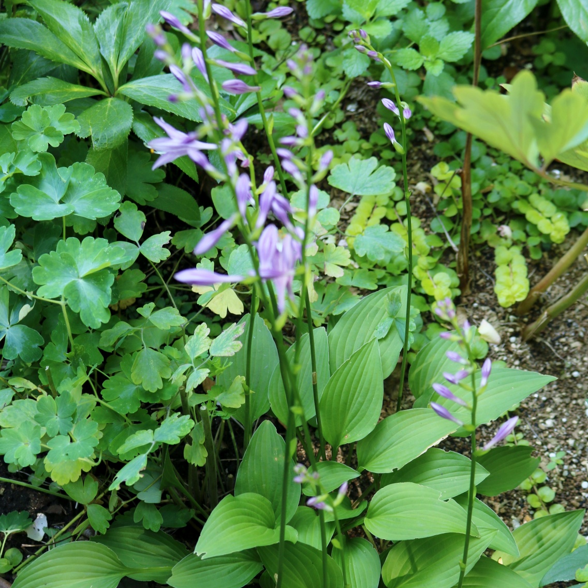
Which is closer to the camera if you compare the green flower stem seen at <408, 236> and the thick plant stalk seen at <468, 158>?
green flower stem

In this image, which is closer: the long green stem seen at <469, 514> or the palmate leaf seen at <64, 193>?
long green stem

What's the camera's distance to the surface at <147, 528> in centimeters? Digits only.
88.4

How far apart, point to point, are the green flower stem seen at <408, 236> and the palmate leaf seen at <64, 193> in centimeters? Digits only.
34.2

